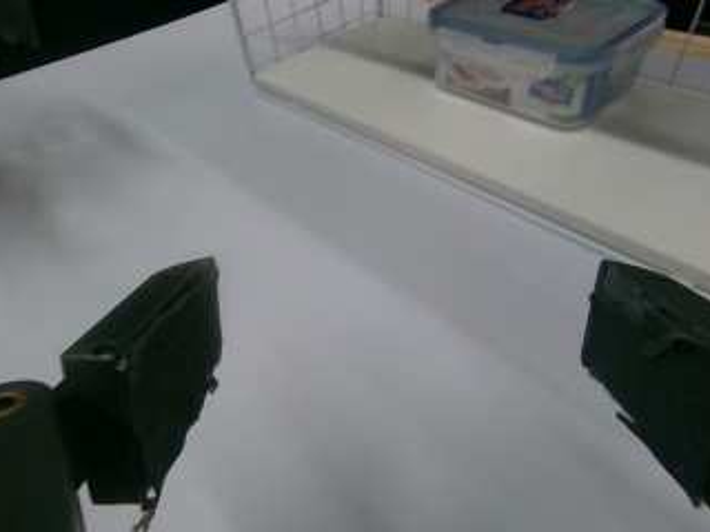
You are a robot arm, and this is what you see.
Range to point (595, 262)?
23 cm
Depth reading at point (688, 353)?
7 cm
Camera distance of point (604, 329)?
9 cm
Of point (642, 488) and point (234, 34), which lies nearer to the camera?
point (642, 488)
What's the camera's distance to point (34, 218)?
31 cm
